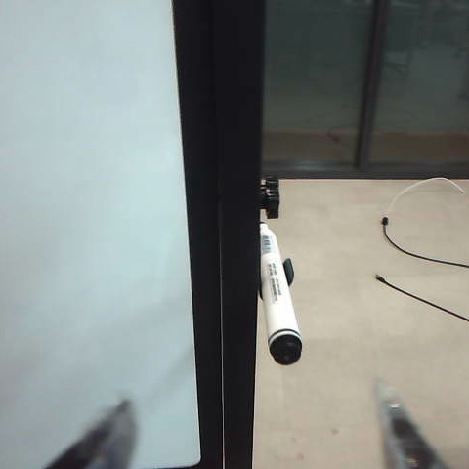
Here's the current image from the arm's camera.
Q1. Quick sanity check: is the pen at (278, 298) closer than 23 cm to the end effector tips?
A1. yes

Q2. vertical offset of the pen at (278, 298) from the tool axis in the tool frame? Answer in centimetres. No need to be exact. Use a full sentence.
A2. The gripper's vertical error to the pen at (278, 298), expressed in its own frame, is 6 cm down.

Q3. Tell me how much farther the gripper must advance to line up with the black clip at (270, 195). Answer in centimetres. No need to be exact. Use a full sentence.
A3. Depth-wise, along the approach, the black clip at (270, 195) lies in front of the fingers by 13 cm.

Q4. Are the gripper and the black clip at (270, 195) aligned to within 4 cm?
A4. yes

